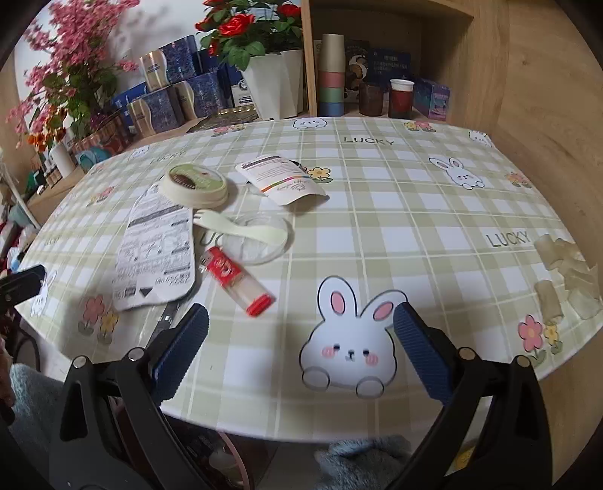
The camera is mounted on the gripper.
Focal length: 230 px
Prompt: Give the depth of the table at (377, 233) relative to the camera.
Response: Along the camera's viewing axis, the table at (377, 233) is 224 millimeters out.

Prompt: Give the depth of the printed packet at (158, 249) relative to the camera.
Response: Along the camera's viewing axis, the printed packet at (158, 249) is 210 millimeters out.

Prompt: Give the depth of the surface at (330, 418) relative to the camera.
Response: Along the camera's viewing axis, the surface at (330, 418) is 119 millimeters out.

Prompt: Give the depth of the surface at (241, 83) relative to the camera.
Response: Along the camera's viewing axis, the surface at (241, 83) is 654 millimeters out.

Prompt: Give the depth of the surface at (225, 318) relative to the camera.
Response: Along the camera's viewing axis, the surface at (225, 318) is 174 millimeters out.

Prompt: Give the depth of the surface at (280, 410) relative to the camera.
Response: Along the camera's viewing axis, the surface at (280, 410) is 125 millimeters out.

